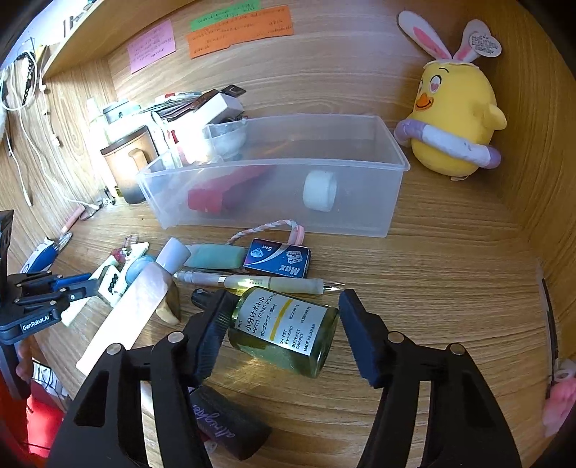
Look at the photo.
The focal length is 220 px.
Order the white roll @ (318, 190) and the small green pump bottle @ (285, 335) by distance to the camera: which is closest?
The small green pump bottle.
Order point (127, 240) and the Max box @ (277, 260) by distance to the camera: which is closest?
The Max box @ (277, 260).
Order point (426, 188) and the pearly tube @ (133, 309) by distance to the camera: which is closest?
The pearly tube @ (133, 309).
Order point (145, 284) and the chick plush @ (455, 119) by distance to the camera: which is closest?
Point (145, 284).
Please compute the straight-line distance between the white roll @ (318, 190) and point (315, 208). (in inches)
0.7in.
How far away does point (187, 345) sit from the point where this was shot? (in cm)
6.9cm.
